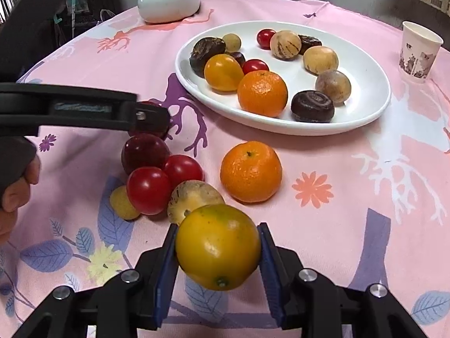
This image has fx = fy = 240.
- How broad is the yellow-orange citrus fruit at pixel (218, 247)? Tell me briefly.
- Something like 0.038 m.
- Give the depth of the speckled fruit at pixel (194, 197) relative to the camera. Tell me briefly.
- 0.145 m.
